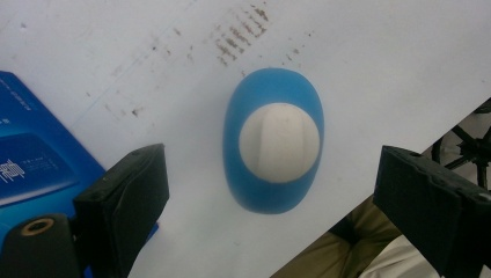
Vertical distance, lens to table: 0.289 m
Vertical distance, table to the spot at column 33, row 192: 0.098 m
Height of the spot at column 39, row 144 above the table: 0.054 m
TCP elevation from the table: 0.178 m
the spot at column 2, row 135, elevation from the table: 0.077 m
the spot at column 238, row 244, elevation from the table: 0.000 m
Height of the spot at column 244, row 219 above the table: 0.000 m
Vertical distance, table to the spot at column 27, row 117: 0.038 m
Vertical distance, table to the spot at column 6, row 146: 0.083 m
